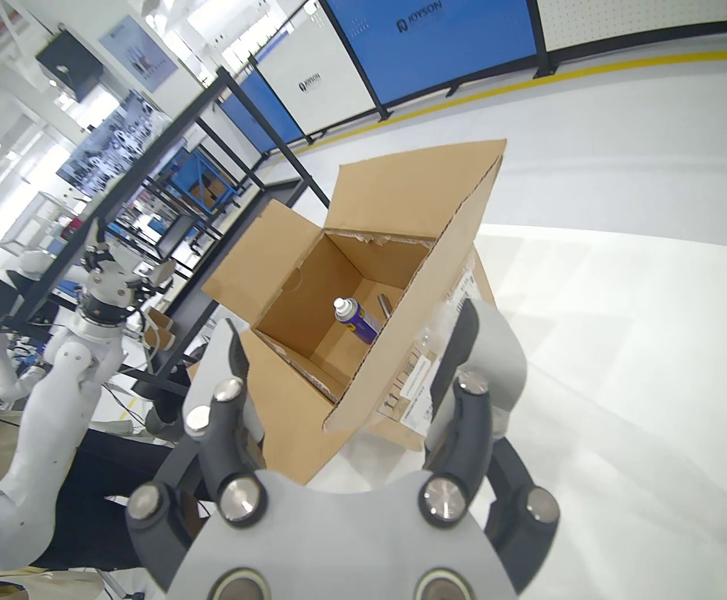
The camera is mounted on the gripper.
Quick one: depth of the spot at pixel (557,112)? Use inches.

Depth: 57.4 inches.

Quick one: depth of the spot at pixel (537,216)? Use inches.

Depth: 46.6 inches.

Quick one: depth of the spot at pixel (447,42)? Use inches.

Depth: 70.8 inches.

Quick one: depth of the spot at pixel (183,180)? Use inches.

Depth: 108.0 inches.

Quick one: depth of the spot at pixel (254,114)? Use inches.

Depth: 28.3 inches.

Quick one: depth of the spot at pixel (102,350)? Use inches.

Depth: 17.3 inches.

